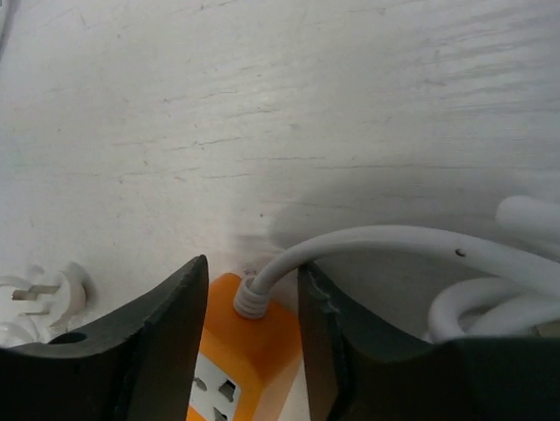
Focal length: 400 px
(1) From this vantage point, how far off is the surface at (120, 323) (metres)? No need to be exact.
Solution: ~0.08 m
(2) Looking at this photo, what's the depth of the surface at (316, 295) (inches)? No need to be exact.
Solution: ~4 in
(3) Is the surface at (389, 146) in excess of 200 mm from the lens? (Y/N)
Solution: N
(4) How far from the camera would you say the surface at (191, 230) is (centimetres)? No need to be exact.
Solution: ~18 cm
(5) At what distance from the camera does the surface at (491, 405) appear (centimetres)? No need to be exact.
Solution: ~3 cm
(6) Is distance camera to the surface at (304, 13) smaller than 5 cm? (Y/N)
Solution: N
